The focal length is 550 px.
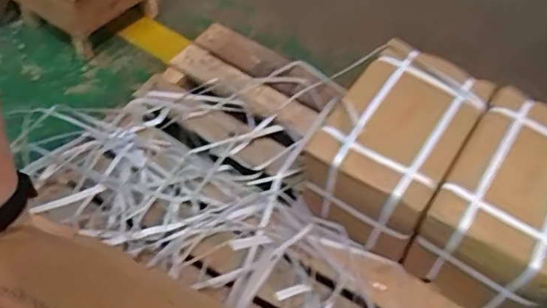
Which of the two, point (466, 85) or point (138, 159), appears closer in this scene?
point (466, 85)

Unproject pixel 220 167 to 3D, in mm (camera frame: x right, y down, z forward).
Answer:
(-100, 26, 1050)

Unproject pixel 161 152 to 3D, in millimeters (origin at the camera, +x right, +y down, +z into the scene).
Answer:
(-212, -4, 1050)

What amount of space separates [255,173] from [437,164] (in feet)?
1.121

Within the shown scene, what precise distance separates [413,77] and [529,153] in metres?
0.240

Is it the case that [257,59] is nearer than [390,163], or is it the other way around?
[390,163]

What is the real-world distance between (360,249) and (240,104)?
397mm

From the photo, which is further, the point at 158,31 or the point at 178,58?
the point at 158,31

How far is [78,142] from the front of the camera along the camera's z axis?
41.87 inches

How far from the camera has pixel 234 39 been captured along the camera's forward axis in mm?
1286

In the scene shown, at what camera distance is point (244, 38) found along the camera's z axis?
1.287 metres

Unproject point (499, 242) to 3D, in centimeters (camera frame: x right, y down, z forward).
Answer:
(32.8, 12.8, 79.7)

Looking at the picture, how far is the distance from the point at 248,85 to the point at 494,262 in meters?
0.622

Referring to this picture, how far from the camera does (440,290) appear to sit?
956mm

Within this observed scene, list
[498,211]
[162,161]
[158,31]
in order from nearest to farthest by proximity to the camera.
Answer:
[498,211] < [162,161] < [158,31]

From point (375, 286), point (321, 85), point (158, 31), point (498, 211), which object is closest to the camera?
point (498, 211)

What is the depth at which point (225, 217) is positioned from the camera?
3.197ft

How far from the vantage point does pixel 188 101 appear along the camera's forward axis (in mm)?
1134

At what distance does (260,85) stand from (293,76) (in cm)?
8.2

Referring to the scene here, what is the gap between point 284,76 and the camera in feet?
4.011

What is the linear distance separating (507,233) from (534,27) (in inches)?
50.38

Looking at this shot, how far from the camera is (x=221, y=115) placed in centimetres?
113.2

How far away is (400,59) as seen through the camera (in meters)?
1.004
